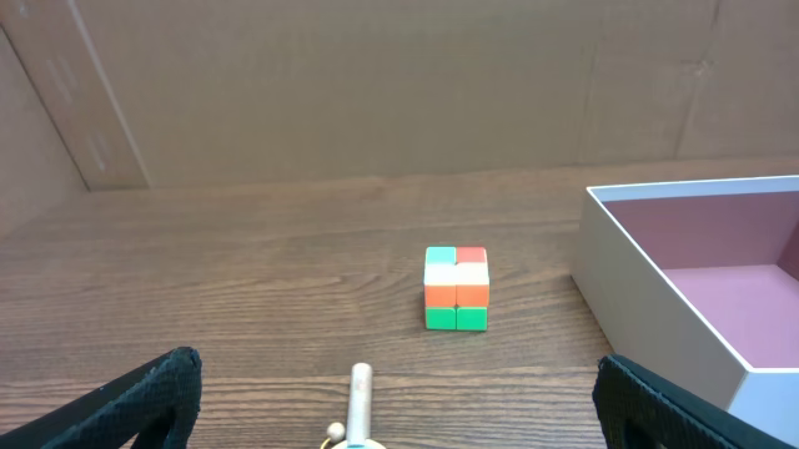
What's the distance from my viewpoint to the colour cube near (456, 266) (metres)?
0.321

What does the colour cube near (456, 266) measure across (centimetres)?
4.8

